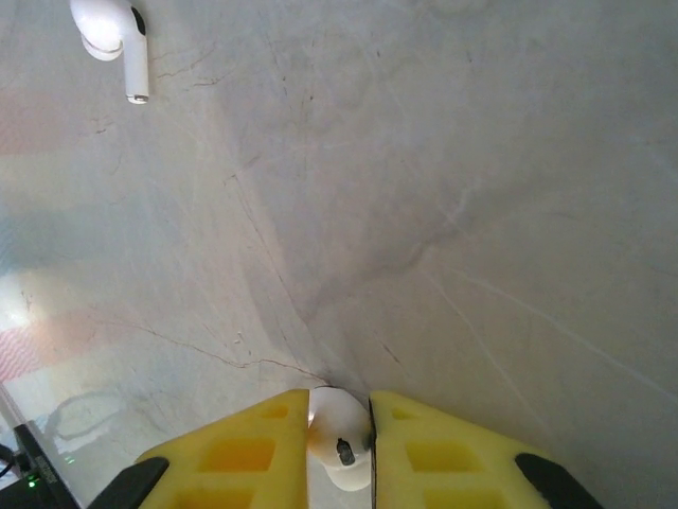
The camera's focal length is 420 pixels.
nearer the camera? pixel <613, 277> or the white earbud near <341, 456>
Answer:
pixel <613, 277>
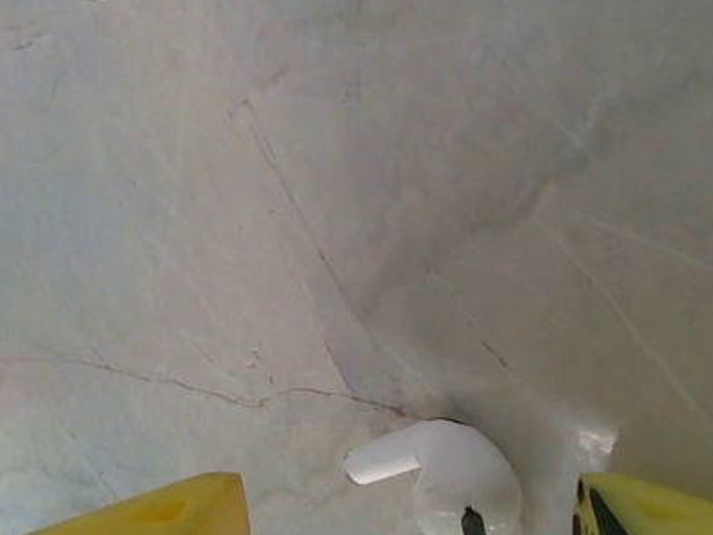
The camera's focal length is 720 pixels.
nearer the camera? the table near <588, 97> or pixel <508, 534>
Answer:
the table near <588, 97>
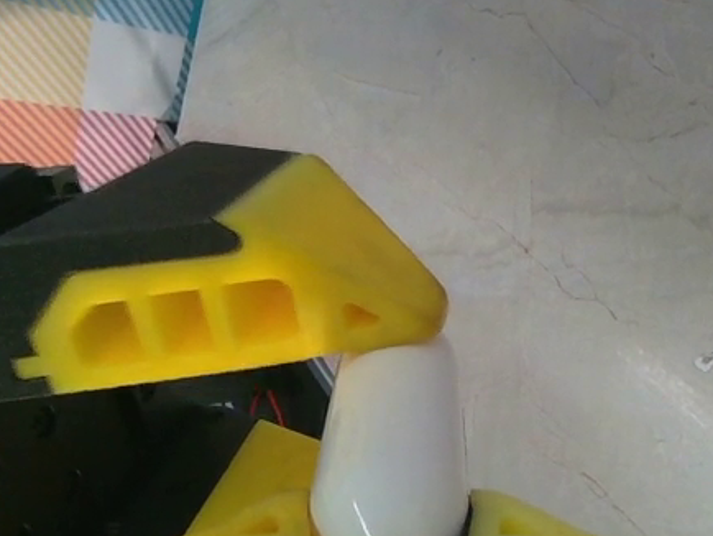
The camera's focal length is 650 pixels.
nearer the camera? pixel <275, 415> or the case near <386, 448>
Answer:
the case near <386, 448>
